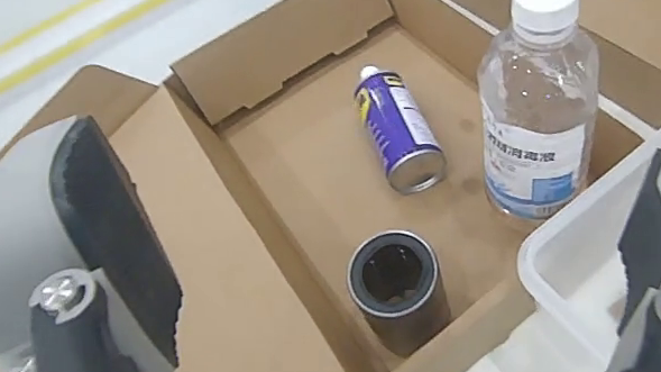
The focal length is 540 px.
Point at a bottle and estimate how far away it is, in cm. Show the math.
Pixel: (541, 103)
Opposite edges: (479, 96), (598, 96)
Apparent span = 598 − 479 = 119 px
Actual span ≈ 6.0 cm
Depth = focal length × actual span ÷ apparent span = 540 × 6.0 ÷ 119 = 27.2 cm
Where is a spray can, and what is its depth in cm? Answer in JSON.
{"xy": [400, 130], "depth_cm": 38.0}
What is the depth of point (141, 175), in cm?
40.5
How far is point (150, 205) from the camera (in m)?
0.39
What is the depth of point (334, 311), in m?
0.35
